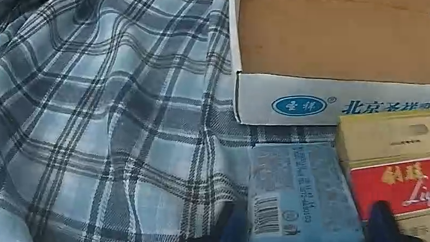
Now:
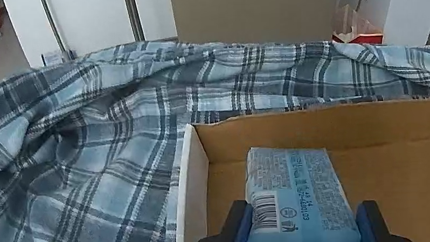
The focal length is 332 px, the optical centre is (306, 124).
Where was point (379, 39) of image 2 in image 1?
hidden
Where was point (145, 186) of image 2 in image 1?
[193, 1]
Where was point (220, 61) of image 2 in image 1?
out of view
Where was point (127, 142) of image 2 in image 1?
out of view
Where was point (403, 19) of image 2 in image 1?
hidden
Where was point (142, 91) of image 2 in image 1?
out of view
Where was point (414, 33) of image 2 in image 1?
hidden
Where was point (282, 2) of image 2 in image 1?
out of view
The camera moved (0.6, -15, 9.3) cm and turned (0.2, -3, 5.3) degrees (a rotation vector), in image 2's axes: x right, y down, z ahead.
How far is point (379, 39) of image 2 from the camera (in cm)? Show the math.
Same point in image 1: hidden, so can't triangulate
Depth by eye: about 124.9 cm
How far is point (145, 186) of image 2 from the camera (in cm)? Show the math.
Same point in image 1: (193, 1)
Lens distortion: too large to triangulate
Depth by eye: about 20.5 cm
